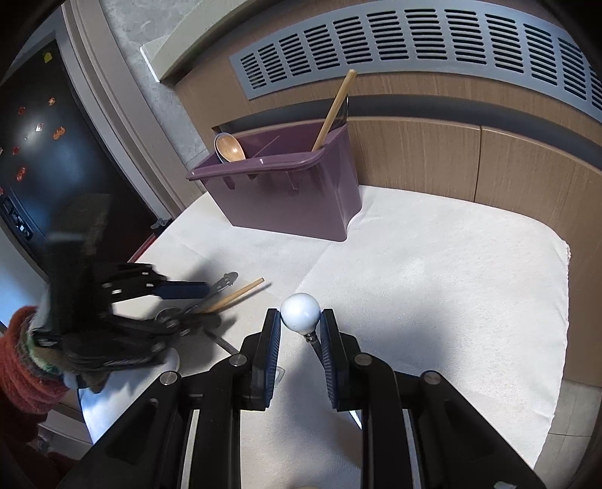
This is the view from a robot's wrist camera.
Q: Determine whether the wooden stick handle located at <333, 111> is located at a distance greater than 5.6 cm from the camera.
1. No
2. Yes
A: 2
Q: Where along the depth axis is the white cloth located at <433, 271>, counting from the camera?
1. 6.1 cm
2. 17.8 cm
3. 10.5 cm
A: 2
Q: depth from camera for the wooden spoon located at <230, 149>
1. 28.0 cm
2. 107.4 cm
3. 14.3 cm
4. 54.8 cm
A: 1
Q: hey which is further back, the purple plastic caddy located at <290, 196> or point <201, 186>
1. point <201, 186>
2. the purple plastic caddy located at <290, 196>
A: 1
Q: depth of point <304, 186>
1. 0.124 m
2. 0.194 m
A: 2
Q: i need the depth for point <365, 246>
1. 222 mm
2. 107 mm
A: 1
